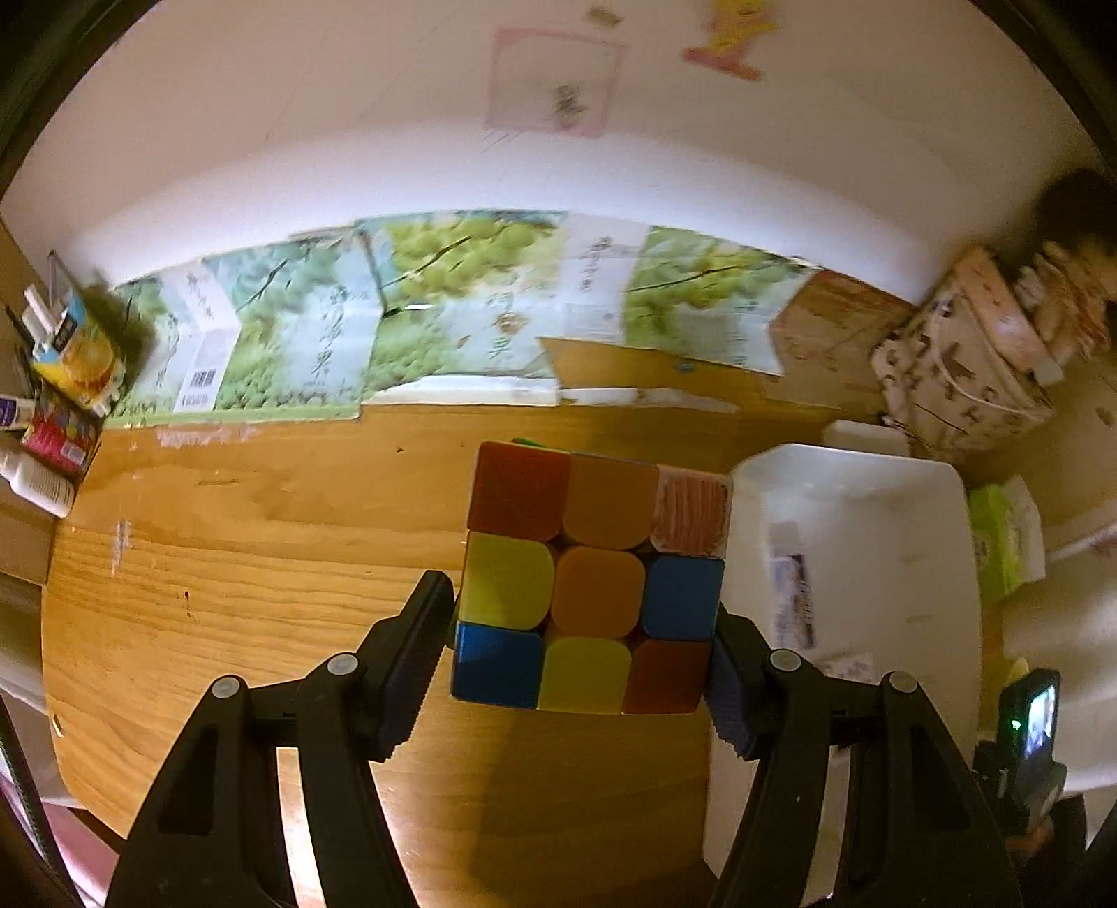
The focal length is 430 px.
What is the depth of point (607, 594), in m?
0.081
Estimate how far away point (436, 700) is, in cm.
23.9
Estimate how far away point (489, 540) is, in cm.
8.0
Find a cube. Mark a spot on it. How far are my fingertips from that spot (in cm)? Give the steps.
Where the fingertips would meet: pixel (558, 579), depth ≈ 13.1 cm
Cube: pixel (599, 587), depth ≈ 8.1 cm
Ahead = object depth - fingertip depth = 8.1 - 13.1 = -5.0 cm
Right of the fingertips ≈ 0.8 cm
Down from the fingertips ≈ -1.1 cm
Distance = √(ahead² + right² + down²) = √((-5.0)² + 0.8² + (-1.1)²) = 5.2 cm
